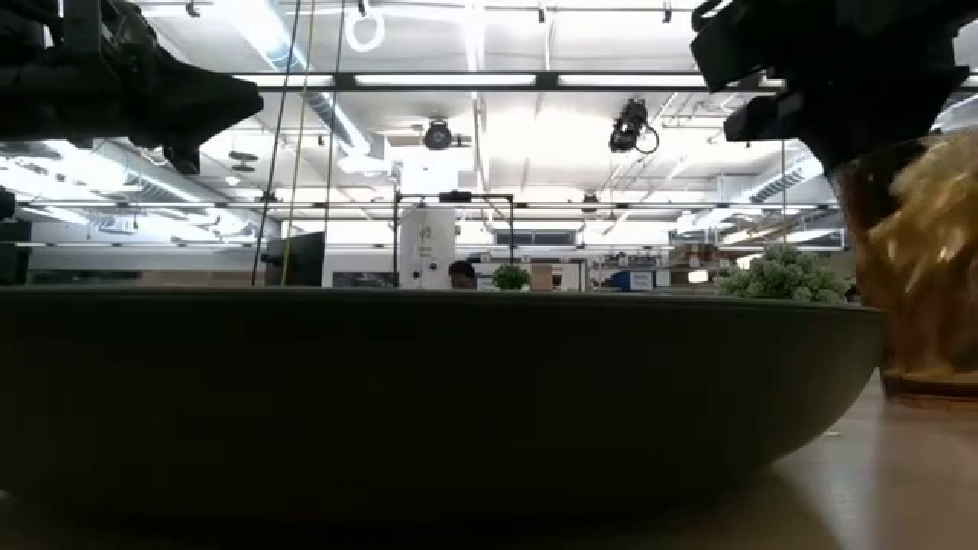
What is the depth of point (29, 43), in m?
0.39
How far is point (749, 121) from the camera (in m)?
0.34
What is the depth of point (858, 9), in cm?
25.2
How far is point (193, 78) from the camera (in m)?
0.40
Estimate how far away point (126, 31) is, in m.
0.40
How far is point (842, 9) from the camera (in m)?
0.25
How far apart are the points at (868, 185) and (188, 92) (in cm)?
46.4
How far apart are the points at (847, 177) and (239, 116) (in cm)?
45.3
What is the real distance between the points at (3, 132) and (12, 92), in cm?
3.5
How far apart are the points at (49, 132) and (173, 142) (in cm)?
8.3
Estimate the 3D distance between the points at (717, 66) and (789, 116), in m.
0.06
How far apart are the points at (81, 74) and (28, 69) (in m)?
0.09
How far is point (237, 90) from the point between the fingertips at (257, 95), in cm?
2.1
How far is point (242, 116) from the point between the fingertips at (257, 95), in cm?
2.5
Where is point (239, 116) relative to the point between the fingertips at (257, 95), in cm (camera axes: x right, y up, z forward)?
-1.8, -1.7, 0.5
